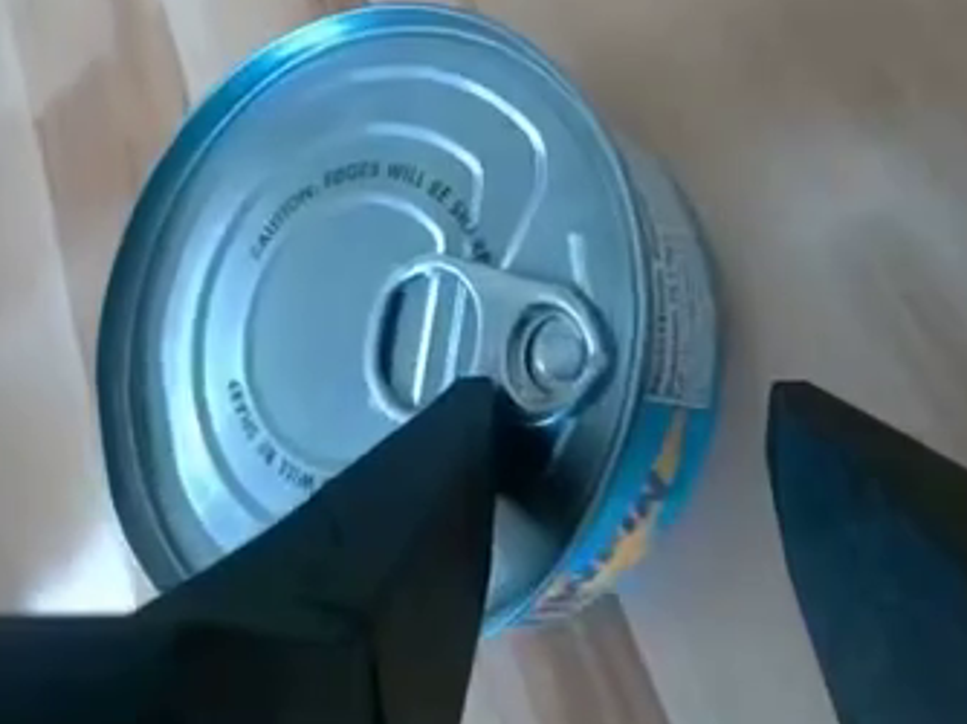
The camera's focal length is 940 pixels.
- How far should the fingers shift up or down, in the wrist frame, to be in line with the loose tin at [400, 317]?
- Up 0.010 m
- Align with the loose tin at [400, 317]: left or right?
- Left
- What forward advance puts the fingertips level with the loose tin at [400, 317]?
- 0.009 m
